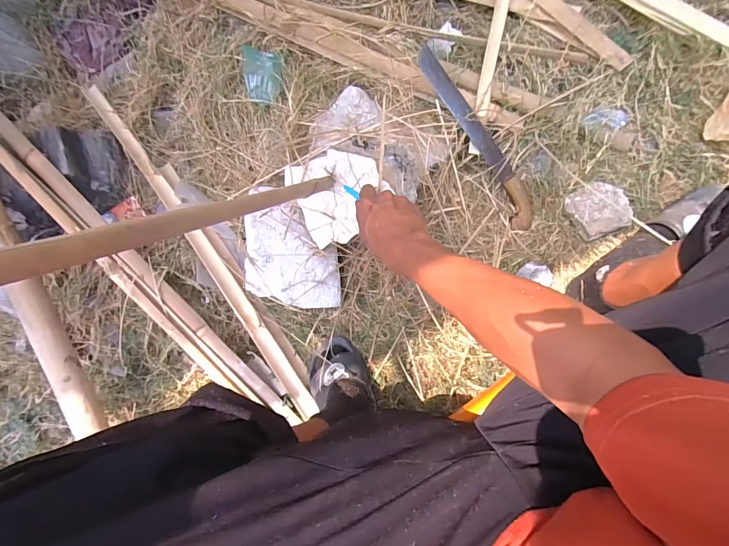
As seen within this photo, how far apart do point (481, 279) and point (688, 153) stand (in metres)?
0.496

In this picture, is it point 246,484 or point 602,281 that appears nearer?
point 246,484

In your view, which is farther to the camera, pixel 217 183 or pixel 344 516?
pixel 217 183

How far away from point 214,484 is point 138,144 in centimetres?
67.9

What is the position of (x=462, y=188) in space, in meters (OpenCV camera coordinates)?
(0.162, -0.140, 0.632)

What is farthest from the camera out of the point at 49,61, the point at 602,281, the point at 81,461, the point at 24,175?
the point at 49,61

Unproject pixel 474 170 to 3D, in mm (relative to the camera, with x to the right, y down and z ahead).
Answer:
(182, -170, 637)

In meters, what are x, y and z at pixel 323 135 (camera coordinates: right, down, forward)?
(-0.064, -0.212, 0.592)

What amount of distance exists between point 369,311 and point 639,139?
507 millimetres

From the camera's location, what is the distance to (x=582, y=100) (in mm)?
567

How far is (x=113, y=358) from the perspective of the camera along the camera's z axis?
749 mm

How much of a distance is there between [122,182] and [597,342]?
30.48 inches

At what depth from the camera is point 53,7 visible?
0.703 meters

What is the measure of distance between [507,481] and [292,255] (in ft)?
1.383

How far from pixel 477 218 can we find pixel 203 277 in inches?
19.28

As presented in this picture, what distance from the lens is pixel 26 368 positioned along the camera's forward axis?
0.753 m

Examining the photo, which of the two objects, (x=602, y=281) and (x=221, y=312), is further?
(x=221, y=312)

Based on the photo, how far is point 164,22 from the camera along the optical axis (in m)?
0.663

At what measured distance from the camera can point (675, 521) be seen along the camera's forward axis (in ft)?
0.522

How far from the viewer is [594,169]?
0.591 meters

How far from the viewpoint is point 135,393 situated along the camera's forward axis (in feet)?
2.349

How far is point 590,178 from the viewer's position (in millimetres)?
592

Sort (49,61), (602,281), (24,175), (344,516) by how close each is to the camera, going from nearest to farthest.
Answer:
(344,516)
(602,281)
(24,175)
(49,61)
